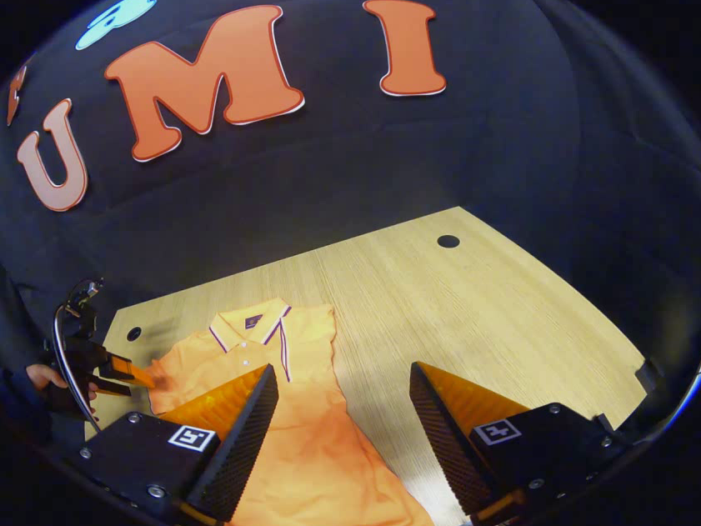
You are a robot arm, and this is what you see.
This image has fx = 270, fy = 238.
### Please tell me the depth of the spot at pixel 417,159 as seen from the camera. (in millimetres) A rough figure will do. Say it as you would aloud.
Five hundred fifty-four millimetres

### Estimate the camera's range to the spot at pixel 449,300. (in millimetres) A rough figure will do. Say it as you would aloud.
Four hundred eighteen millimetres

### Now find how far the spot at pixel 417,159 is from the spot at pixel 508,328. (in millimetres) A rough figure will do. Say it as you would aloud.
Four hundred forty millimetres

### Determine whether the spot at pixel 388,257 or the spot at pixel 235,275 is closer to the camera.
The spot at pixel 388,257

### Estimate the distance from the camera to the spot at pixel 364,116. (in millimetres) A rough figure will do. Say it as you would aloud.
Four hundred fifty-three millimetres

### Guess how far the spot at pixel 508,328 is from the lens. (in millimetres) A rough figure will do. Say it as you would aloud.
Three hundred thirty-eight millimetres

### How far is the spot at pixel 449,300 from the spot at pixel 235,275 (millimetres)? A rough figure will do. Say it as you would aloud.
Five hundred nine millimetres

### How far does the spot at pixel 149,278 lie from the point of view of this shot (millimetres)? A rough figure will do. Say it as you would aloud.
Five hundred seventy-nine millimetres

